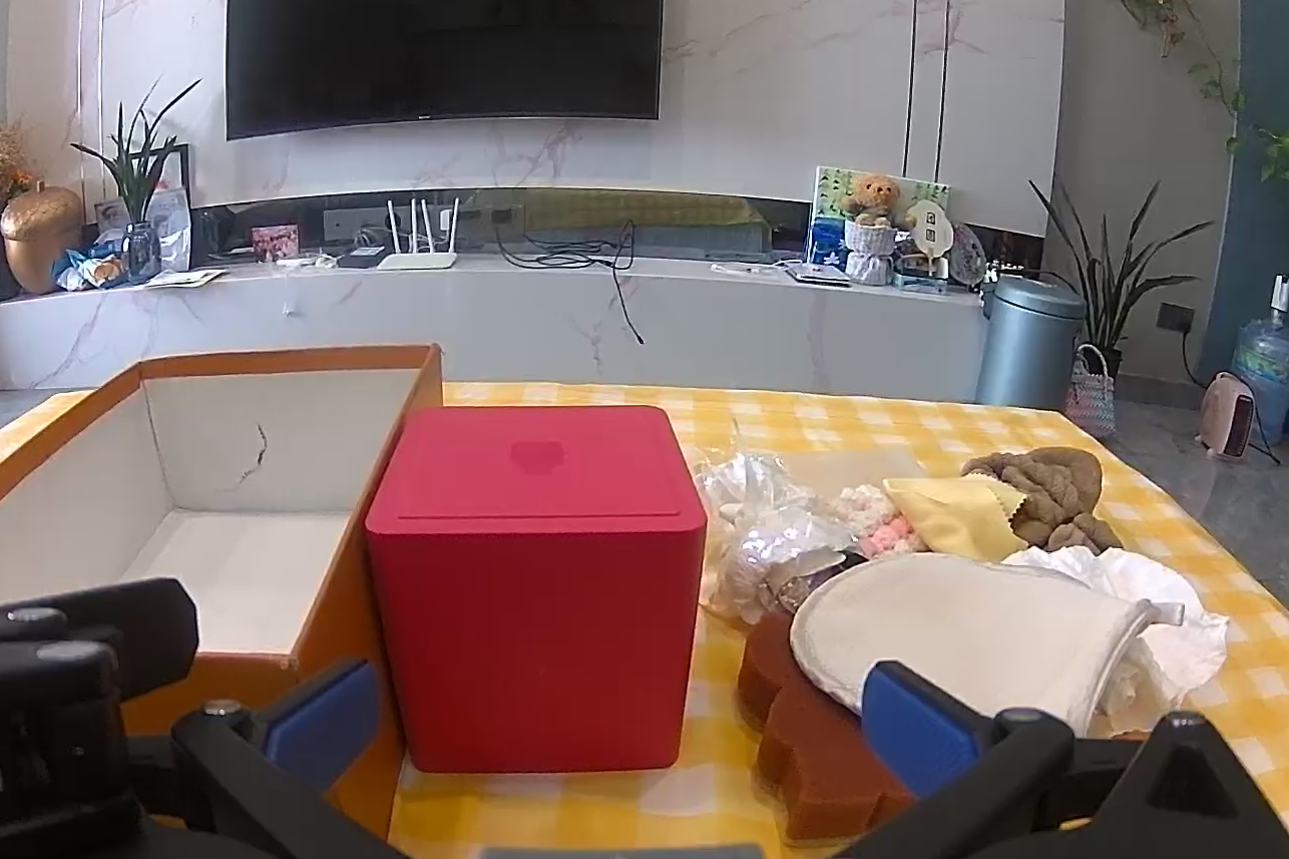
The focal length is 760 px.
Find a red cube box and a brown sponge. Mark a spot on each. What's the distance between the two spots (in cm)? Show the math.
Red cube box: pixel (534, 594), depth ≈ 25.0 cm
Brown sponge: pixel (822, 763), depth ≈ 25.6 cm
Offset in the image plane ≈ 12.1 cm
Depth offset = 25.6 - 25.0 = 0.6 cm
Distance = √(offset in the image plane² + depth offset²) = √(12.1² + 0.6²) = 12.1 cm
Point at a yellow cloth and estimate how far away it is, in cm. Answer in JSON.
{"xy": [955, 513], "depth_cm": 39.9}
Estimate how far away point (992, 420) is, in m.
0.685
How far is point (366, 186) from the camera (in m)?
1.871
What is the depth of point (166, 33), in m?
1.619
